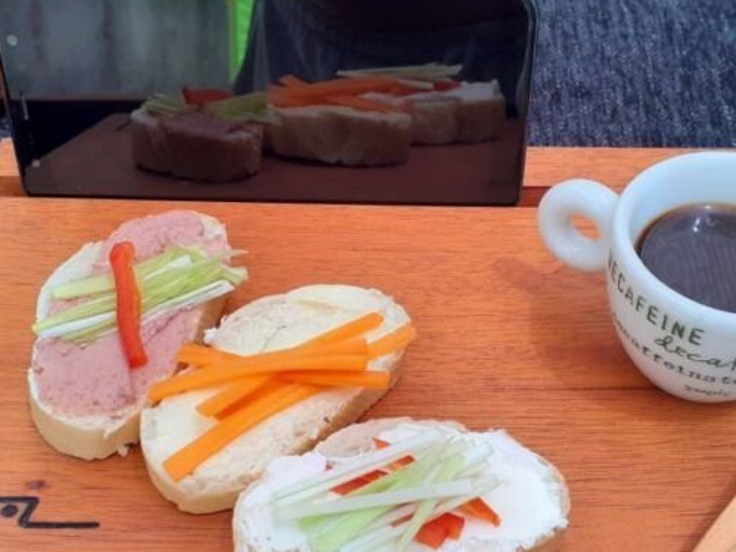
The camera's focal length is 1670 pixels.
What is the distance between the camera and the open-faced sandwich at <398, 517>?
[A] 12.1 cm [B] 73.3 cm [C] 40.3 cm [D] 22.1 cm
C
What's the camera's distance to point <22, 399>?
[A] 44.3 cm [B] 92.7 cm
A
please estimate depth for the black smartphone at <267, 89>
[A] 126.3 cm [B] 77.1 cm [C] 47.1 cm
C
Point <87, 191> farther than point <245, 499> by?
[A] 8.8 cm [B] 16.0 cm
A
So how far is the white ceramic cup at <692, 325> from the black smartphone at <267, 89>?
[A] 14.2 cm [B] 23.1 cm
A
